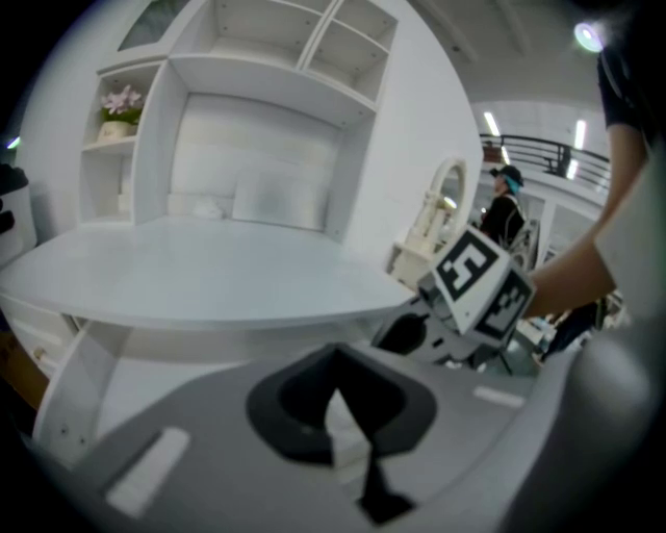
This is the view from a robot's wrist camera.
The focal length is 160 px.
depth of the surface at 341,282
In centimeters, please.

28.7 cm.

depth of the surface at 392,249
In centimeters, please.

107.2 cm.

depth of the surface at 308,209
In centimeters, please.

65.5 cm.

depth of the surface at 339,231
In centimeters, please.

60.0 cm.

